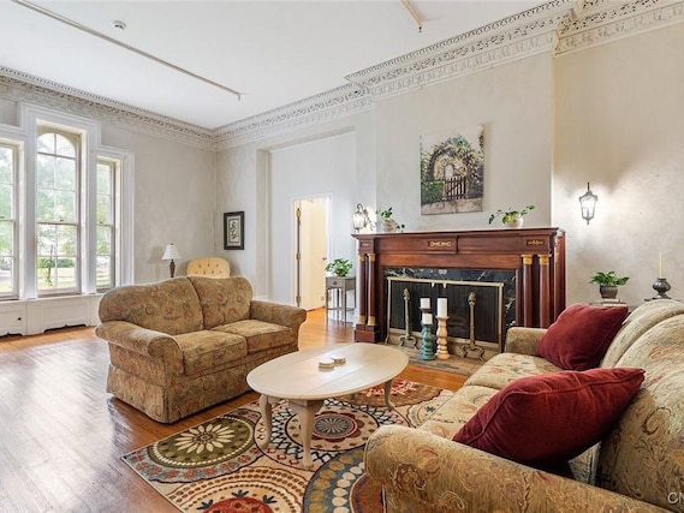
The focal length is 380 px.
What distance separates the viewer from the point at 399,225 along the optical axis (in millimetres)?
4925

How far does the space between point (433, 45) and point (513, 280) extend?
2.78 m

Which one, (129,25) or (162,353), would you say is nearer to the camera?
(162,353)

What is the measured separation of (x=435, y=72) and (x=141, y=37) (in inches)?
133

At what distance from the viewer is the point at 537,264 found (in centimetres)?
374

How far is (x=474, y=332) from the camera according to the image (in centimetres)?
417

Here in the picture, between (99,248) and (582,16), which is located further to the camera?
(99,248)

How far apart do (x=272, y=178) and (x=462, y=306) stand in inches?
177

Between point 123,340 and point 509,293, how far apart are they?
3525 millimetres

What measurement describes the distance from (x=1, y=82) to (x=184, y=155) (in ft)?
9.08

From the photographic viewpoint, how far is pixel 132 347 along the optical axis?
2.57 m

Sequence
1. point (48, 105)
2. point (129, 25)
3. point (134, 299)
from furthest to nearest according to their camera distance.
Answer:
1. point (48, 105)
2. point (129, 25)
3. point (134, 299)

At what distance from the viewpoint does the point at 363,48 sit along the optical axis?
14.4ft

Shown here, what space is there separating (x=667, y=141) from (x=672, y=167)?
0.83 feet

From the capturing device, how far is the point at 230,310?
3.69 meters

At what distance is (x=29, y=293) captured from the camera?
5.17 m

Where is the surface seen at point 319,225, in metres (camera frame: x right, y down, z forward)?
(-0.47, -0.64, 7.68)

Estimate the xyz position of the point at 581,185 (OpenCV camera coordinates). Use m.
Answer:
(2.47, -0.73, 3.99)

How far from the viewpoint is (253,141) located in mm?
7123

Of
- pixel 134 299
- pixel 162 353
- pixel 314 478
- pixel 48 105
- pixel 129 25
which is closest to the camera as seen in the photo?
pixel 314 478

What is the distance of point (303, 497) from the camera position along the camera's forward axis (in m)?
1.81

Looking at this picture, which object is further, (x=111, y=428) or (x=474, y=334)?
(x=474, y=334)

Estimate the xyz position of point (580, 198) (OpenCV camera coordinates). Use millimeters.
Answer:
(2439, -593, 3956)
